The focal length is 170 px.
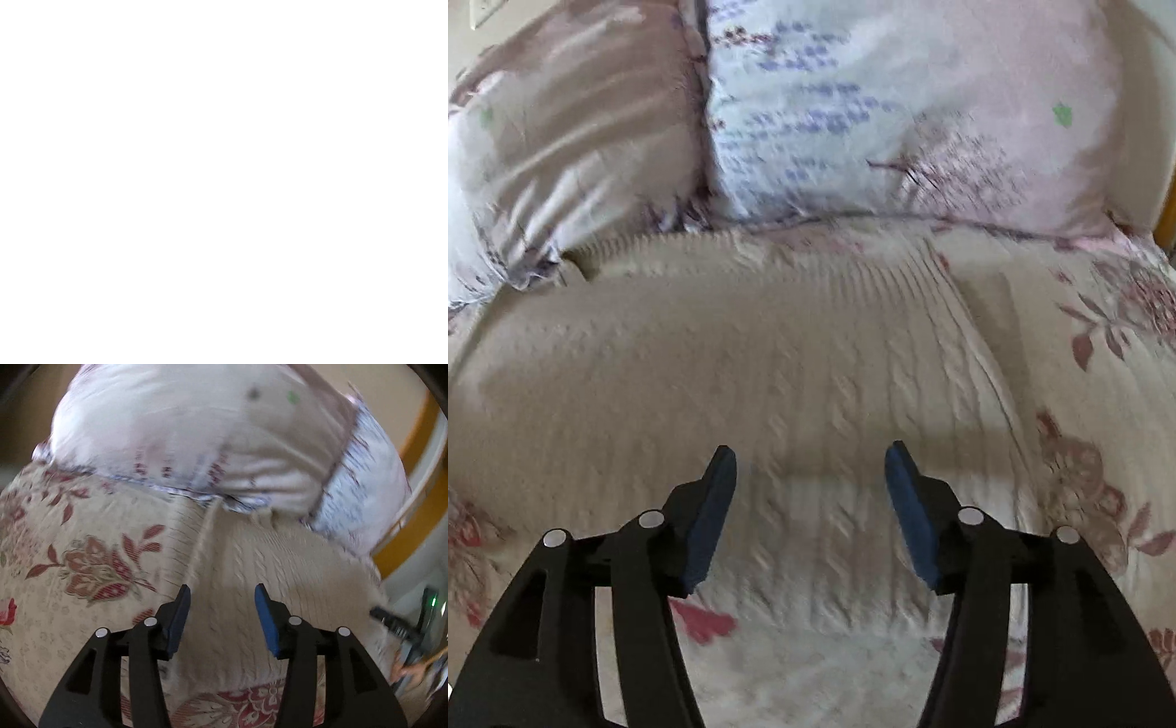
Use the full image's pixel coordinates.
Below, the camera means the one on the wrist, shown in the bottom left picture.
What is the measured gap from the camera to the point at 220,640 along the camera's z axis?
13.3 centimetres

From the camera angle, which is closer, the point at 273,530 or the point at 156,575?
the point at 156,575

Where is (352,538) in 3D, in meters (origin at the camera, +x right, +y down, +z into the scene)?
(0.379, -0.026, 0.402)

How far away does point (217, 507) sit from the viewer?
25.3 centimetres

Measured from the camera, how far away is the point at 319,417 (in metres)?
0.184

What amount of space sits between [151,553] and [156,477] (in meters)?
0.111

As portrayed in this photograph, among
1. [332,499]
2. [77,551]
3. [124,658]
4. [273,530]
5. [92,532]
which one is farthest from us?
[332,499]

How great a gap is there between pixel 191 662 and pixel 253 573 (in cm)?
12.4

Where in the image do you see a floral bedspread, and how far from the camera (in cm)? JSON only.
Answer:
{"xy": [84, 538], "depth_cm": 13.9}

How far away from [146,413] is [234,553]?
0.667ft

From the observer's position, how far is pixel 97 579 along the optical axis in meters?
0.123

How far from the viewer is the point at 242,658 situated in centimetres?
13.0

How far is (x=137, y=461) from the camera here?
182 mm

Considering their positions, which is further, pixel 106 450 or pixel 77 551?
pixel 106 450

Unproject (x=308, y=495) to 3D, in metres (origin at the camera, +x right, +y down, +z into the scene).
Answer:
(0.159, -0.095, 0.282)

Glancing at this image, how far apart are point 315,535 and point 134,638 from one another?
0.375 metres

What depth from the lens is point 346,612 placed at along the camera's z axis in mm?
239

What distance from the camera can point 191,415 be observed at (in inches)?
6.02

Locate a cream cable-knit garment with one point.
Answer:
(266, 560)
